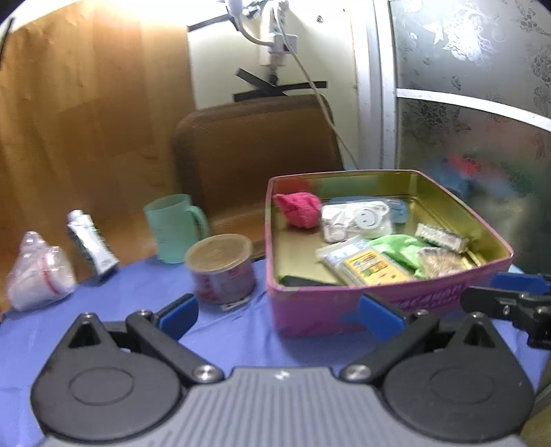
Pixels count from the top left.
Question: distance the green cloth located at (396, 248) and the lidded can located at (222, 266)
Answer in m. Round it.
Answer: 0.23 m

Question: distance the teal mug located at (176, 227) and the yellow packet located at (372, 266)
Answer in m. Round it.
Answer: 0.31 m

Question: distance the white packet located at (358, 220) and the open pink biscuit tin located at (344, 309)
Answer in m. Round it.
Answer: 0.19 m

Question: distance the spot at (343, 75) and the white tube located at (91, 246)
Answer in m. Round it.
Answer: 0.67 m

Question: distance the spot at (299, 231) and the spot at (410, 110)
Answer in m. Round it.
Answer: 0.43 m

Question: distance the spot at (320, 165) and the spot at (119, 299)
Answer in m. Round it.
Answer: 0.49 m

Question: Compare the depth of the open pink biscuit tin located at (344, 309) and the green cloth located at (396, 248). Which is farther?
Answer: the green cloth

